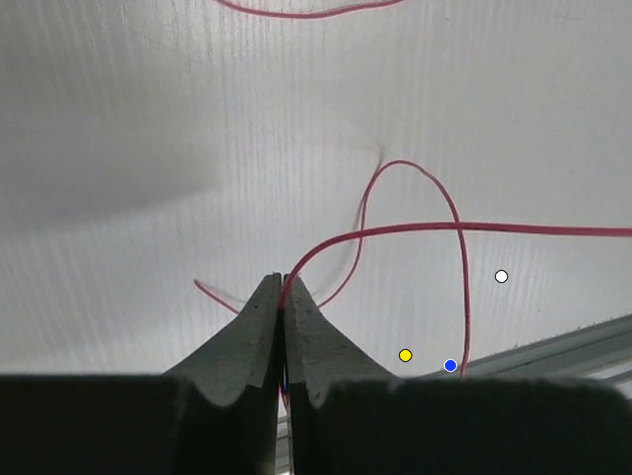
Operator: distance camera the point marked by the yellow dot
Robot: ~0.263 meters.
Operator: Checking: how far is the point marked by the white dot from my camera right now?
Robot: ~0.262 meters.
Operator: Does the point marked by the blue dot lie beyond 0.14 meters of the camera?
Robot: Yes.
